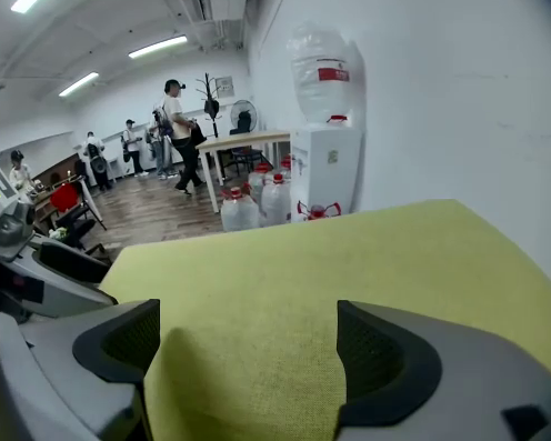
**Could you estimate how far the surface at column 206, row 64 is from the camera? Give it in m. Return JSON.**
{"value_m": 3.02}

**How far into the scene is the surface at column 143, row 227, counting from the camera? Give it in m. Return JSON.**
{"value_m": 1.57}

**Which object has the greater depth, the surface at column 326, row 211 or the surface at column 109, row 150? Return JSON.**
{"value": "surface at column 109, row 150"}

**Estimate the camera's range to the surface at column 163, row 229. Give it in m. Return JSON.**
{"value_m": 1.52}

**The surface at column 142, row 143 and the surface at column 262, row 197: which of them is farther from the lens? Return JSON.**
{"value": "surface at column 142, row 143"}

